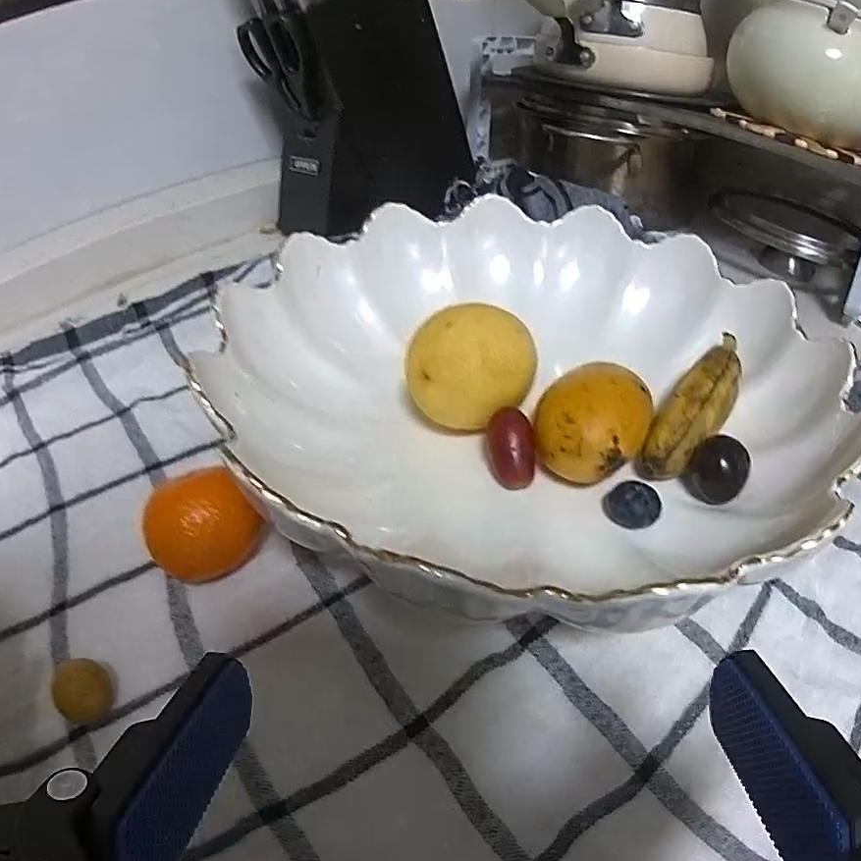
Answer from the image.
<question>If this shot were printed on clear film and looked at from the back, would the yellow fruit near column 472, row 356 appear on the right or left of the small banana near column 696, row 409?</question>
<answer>Right.</answer>
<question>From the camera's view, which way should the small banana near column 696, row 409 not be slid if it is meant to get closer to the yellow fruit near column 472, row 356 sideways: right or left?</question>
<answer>Right.</answer>
